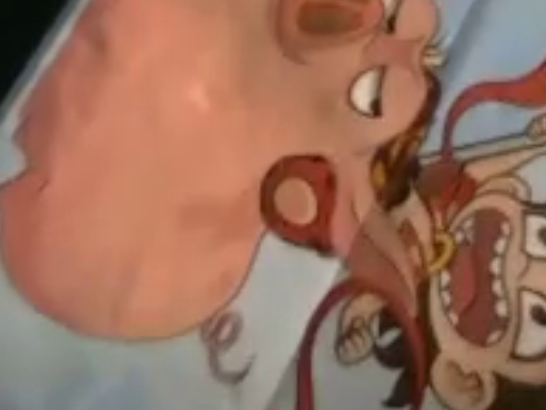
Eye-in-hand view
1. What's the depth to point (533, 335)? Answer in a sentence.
The camera is separated from point (533, 335) by 8.4cm.
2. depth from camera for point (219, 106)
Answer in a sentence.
From the viewpoint of this photo, point (219, 106) is 9.5cm away.
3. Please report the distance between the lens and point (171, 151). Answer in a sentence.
From where the picture was taken, point (171, 151) is about 9.4cm away.
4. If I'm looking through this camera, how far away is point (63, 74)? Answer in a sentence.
The range from the camera to point (63, 74) is 9.7cm.
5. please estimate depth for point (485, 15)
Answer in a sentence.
Point (485, 15) sits 9.3cm from the camera.
